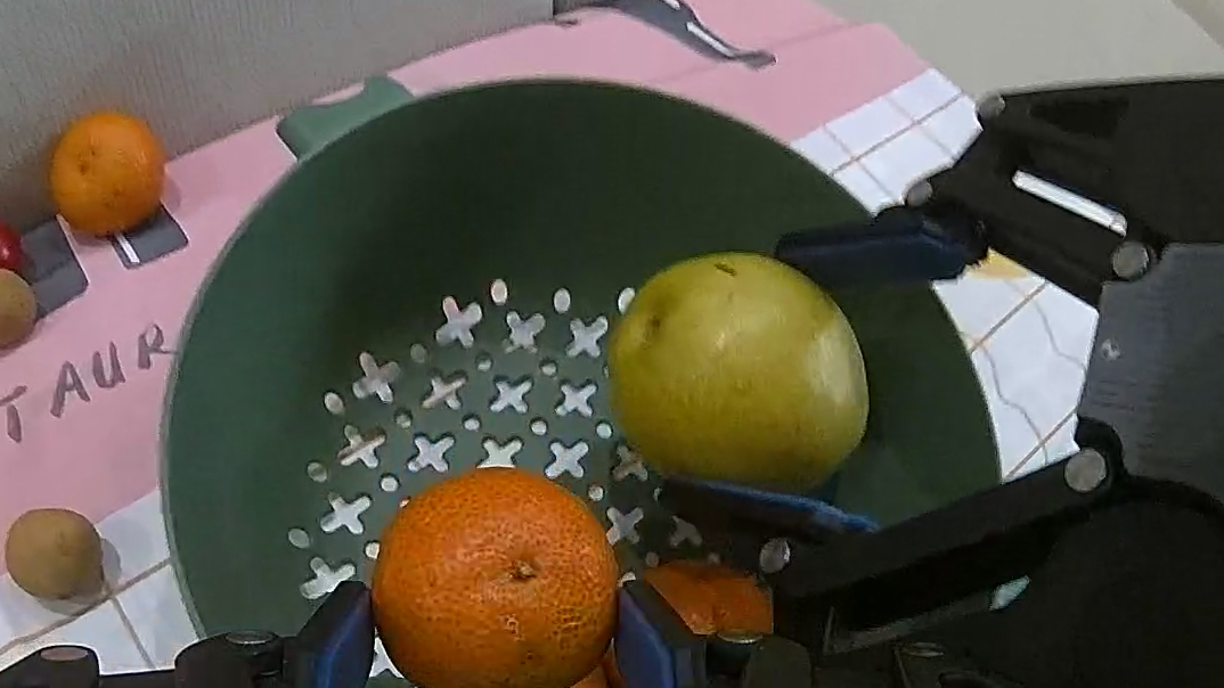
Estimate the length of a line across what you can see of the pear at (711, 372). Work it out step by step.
Physical size ≈ 6.3 cm
Edge pixels: (610, 372), (865, 372)
Size in pixels = 865 - 610 = 255 px
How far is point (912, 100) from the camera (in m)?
0.362
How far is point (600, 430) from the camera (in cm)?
26.7
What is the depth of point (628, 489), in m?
0.255
